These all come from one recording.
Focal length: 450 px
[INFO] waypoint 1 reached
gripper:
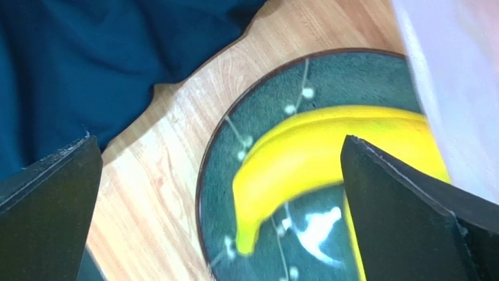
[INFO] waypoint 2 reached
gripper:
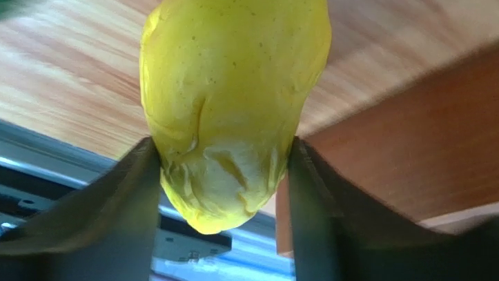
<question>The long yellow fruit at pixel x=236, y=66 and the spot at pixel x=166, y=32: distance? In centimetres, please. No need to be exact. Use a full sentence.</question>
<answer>A straight line from the long yellow fruit at pixel x=236, y=66 to the spot at pixel x=166, y=32 would be 2 centimeters long.</answer>
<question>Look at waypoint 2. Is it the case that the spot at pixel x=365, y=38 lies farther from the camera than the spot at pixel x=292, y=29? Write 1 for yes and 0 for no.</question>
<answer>1</answer>
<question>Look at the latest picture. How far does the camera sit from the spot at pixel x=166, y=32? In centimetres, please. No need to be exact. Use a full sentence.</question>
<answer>From where the picture was taken, the spot at pixel x=166, y=32 is about 11 centimeters away.</answer>
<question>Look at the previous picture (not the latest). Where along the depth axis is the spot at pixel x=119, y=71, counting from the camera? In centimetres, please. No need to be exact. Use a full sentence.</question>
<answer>The spot at pixel x=119, y=71 has a depth from the camera of 30 centimeters.</answer>
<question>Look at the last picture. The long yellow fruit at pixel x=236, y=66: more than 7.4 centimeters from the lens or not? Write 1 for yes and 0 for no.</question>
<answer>1</answer>
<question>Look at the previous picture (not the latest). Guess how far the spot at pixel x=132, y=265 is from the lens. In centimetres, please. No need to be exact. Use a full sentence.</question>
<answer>The camera sees the spot at pixel x=132, y=265 at a depth of 34 centimeters.</answer>
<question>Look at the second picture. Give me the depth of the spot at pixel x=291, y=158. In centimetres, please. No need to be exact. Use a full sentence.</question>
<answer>Relative to the camera, the spot at pixel x=291, y=158 sits at a depth of 13 centimeters.</answer>
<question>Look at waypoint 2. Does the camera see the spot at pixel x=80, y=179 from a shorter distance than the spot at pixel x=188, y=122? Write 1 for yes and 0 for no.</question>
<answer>0</answer>
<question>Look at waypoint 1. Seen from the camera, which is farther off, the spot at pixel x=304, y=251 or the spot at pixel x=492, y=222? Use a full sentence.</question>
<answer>In terms of distance to the camera, between the spot at pixel x=304, y=251 and the spot at pixel x=492, y=222 the larger belongs to the spot at pixel x=304, y=251.</answer>
